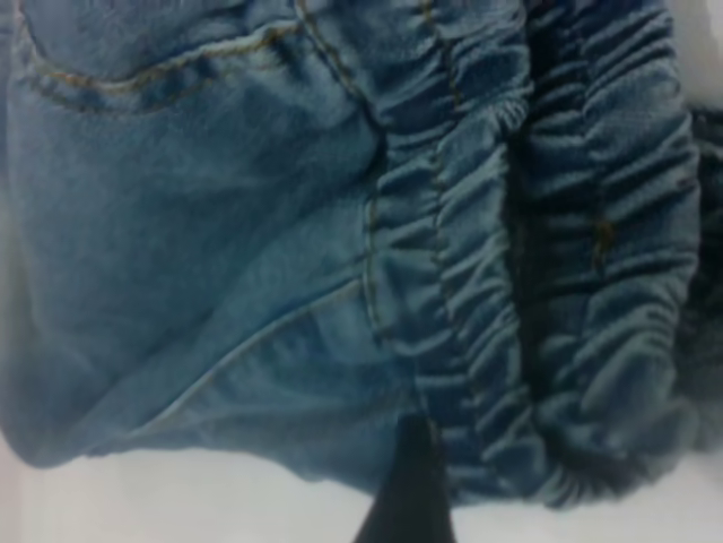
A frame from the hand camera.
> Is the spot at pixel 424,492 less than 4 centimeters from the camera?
No.
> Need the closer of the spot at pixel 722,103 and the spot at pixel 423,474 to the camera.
The spot at pixel 423,474, it seems.
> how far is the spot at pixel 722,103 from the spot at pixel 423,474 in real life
That's roughly 10.1 centimeters.
